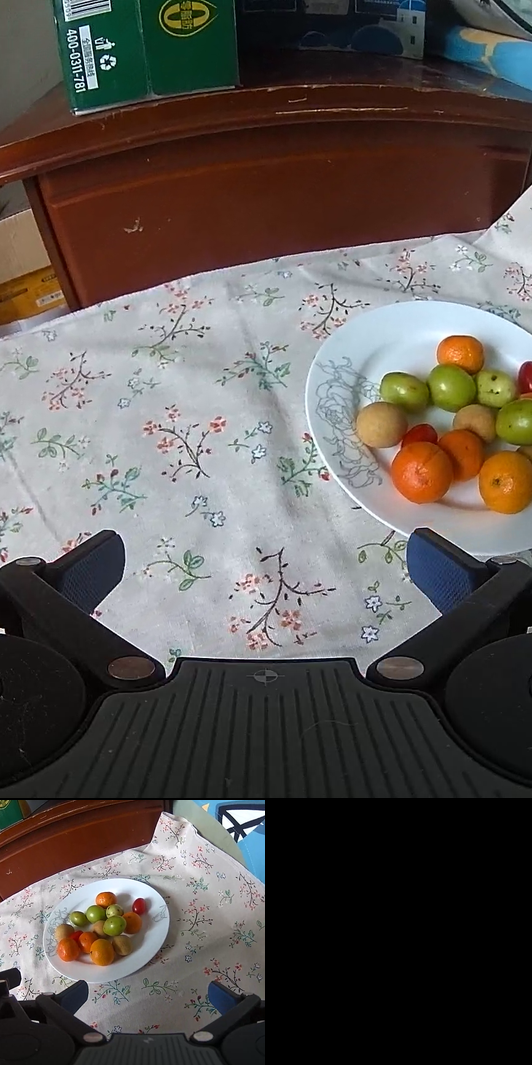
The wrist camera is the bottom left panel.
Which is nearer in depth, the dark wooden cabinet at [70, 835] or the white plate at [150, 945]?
The white plate.
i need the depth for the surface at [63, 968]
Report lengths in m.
0.244 meters.
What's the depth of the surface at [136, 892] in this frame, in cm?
32.2 centimeters.
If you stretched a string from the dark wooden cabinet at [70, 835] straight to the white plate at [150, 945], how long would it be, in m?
0.280 meters.
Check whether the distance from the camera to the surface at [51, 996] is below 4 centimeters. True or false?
False.
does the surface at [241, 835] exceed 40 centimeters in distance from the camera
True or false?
False.
